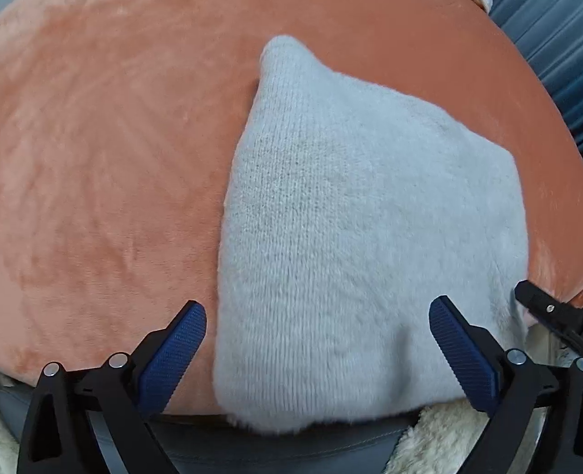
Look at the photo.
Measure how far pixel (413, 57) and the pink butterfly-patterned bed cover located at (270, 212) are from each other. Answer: I can't tell, because I don't see any pink butterfly-patterned bed cover.
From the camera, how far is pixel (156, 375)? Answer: It's about 7.3 cm away.
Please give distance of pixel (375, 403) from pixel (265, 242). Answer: Roughly 10.9 cm.
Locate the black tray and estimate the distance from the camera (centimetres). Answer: I don't see any black tray in this image.
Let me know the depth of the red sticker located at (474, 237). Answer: I can't see the red sticker here.
